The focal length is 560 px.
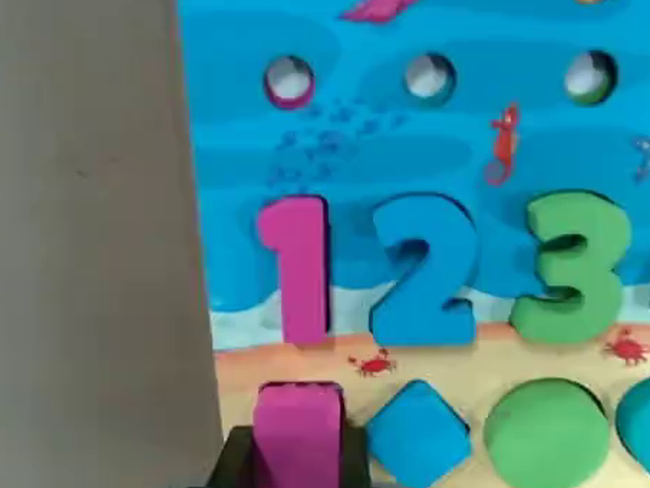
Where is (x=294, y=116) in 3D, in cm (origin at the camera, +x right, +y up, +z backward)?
(-0.7, 2.9, -13.1)

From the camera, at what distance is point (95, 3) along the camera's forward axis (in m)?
0.13

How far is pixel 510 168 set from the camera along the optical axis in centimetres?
13.2

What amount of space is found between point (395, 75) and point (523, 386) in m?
0.09

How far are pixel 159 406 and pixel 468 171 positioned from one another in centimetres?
11.0

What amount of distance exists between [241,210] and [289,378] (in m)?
0.05

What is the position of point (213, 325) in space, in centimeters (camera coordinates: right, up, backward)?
(-3.0, -2.2, -14.7)

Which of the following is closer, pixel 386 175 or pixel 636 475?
pixel 386 175

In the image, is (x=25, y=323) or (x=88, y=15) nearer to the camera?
(x=88, y=15)

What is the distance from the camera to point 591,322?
5.42 inches

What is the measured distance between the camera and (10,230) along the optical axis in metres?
0.15

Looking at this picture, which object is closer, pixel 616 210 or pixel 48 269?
pixel 616 210

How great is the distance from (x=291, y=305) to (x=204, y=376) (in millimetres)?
41

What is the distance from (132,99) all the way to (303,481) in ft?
0.35

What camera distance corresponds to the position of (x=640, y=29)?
12.4 centimetres

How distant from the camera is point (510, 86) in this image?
0.13 metres

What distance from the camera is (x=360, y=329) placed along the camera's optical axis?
0.14 m

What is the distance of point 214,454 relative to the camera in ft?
0.55

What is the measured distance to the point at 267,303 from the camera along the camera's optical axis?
5.68 inches

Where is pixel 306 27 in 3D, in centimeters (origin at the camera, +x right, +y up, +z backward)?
(-0.4, 4.7, -12.5)

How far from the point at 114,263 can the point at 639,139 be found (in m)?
0.14
